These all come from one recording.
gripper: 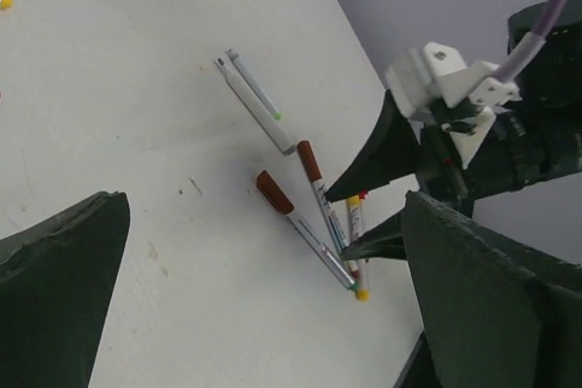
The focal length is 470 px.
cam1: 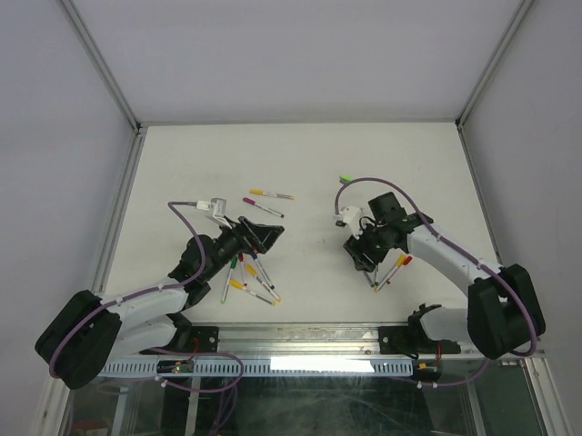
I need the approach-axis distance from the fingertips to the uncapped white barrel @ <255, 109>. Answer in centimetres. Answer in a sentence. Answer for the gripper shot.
Depth-wise, along the approach, the uncapped white barrel @ <255, 109> lies in front of the fingers by 22.6 cm.
